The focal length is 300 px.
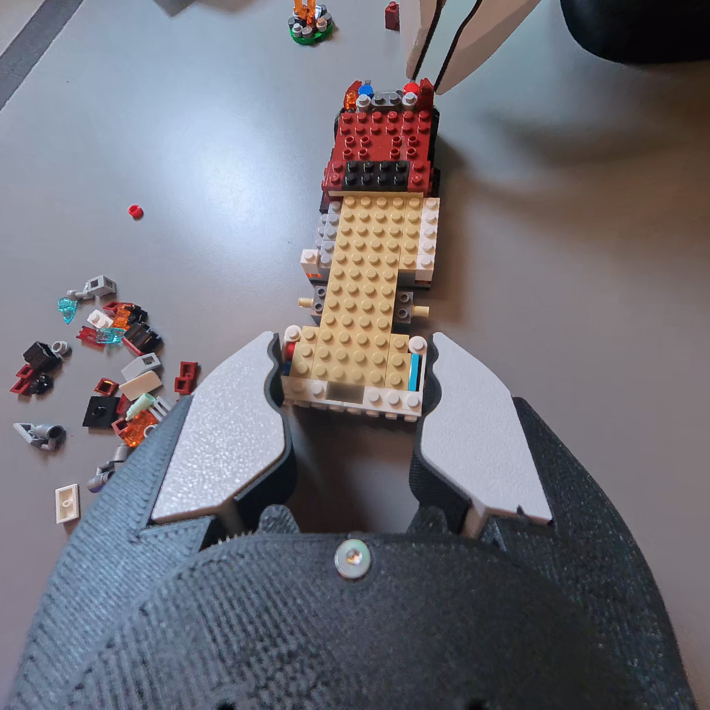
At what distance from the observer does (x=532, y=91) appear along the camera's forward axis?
0.181 meters

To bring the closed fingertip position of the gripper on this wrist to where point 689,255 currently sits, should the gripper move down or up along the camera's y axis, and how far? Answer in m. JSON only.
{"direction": "up", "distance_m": 0.039}

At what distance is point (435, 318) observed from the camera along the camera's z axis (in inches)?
5.92

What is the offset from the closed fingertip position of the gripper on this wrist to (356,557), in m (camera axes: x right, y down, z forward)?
(0.001, 0.044, -0.092)

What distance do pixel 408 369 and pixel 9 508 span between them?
0.693 ft

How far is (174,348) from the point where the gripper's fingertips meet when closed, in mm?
101

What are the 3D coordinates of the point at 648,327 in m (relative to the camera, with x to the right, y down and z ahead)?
(0.134, -0.013, 0.135)

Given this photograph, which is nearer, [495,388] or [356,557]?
[356,557]

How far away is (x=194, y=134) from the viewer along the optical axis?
20.9cm

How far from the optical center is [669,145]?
0.159 meters

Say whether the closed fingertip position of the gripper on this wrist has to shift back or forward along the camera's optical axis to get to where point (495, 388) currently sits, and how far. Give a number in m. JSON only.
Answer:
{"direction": "back", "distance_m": 0.050}

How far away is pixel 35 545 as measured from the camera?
14.4cm

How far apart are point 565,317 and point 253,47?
0.293m

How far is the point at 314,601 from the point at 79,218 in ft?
0.890

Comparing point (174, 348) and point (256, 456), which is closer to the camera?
point (256, 456)

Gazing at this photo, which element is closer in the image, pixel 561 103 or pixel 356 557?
pixel 356 557

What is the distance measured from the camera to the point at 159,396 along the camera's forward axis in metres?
0.158

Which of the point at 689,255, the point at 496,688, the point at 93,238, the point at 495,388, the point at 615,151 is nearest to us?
the point at 496,688

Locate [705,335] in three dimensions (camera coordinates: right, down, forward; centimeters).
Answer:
(15.4, -0.8, 13.1)

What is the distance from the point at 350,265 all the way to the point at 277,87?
17.2 centimetres

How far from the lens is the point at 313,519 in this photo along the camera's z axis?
5.19 inches

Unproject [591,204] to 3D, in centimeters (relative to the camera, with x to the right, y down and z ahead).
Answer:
(12.4, -7.9, 15.6)

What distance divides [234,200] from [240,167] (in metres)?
0.026

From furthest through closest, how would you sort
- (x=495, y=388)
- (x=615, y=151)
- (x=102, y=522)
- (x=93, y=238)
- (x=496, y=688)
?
(x=93, y=238)
(x=615, y=151)
(x=495, y=388)
(x=102, y=522)
(x=496, y=688)

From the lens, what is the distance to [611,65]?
178mm

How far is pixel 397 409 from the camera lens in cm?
12.1
